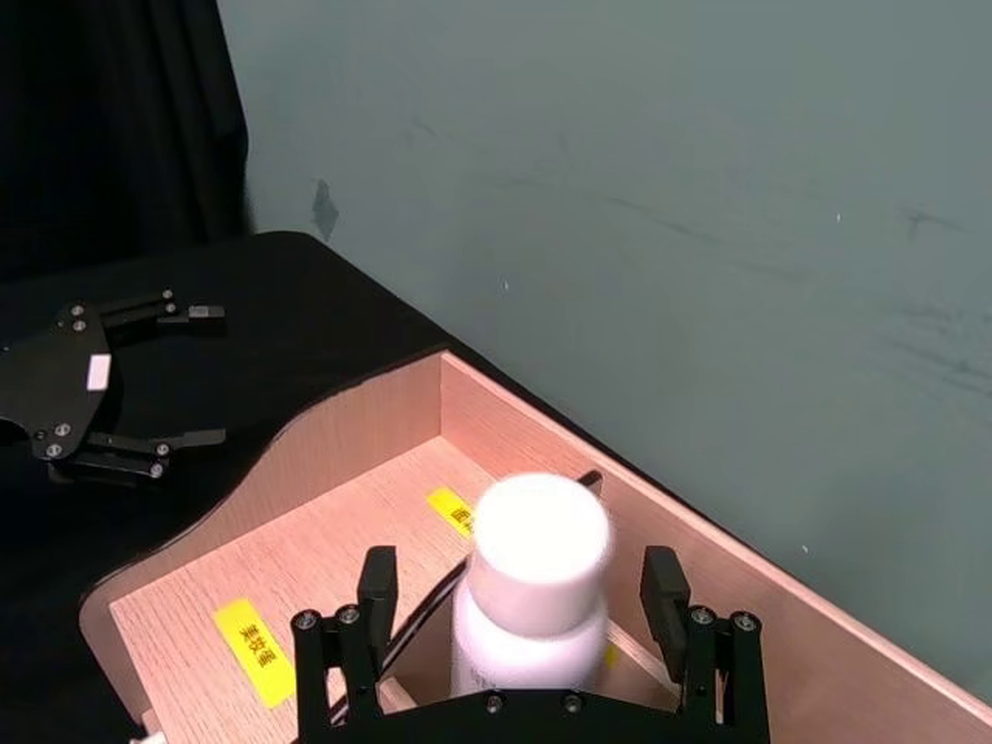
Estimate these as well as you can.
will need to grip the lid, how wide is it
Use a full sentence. The real-world width of the lid is close to 3.2 centimetres.
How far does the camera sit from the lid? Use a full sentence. Along the camera's viewing axis, the lid is 14.9 centimetres out.
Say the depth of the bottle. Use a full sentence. The estimated depth of the bottle from the camera is 14.6 centimetres.
